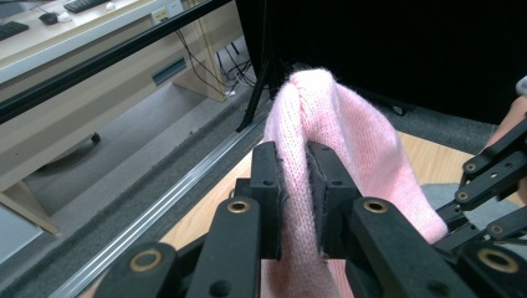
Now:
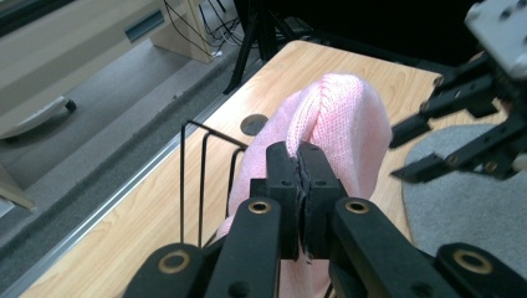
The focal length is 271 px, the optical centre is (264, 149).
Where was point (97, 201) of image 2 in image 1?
[117, 229]
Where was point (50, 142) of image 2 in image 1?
[75, 171]
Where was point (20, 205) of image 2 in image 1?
[47, 230]
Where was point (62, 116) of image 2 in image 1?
[87, 147]
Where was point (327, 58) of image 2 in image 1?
hidden
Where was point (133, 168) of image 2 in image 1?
[151, 199]
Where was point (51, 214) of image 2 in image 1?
[74, 240]
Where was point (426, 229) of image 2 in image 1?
hidden
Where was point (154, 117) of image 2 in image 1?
[172, 151]
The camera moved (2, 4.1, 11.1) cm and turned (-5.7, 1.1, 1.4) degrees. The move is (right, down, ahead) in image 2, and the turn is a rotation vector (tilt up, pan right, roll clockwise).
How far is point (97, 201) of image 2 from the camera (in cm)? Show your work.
Match in image 1: (117, 229)
Lens distortion: small
Without the rotation = (117, 229) rotated by (5.7, -1.1, -1.4) degrees = (116, 205)
Disparity in x = 116 − 97 = 19 px
Pixels from centre = 116 − 264 = -148 px
Depth = (focal length × move right − pixels from centre × move ahead) / disparity = (271 × 2 − (-148) × 11.1) / 19 = (542 − (-1642.8)) / 19 = 2184.8 / 19 = 115.0 cm
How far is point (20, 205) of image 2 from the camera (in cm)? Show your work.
Match in image 1: (47, 230)
Lens distortion: small
Without the rotation = (47, 230) rotated by (5.7, -1.1, -1.4) degrees = (46, 208)
Disparity in x = 46 − 20 = 26 px
Pixels from centre = 46 − 264 = -218 px
Depth = (focal length × move right − pixels from centre × move ahead) / disparity = (271 × 2 − (-218) × 11.1) / 26 = (542 − (-2419.8)) / 26 = 2961.8 / 26 = 113.9 cm
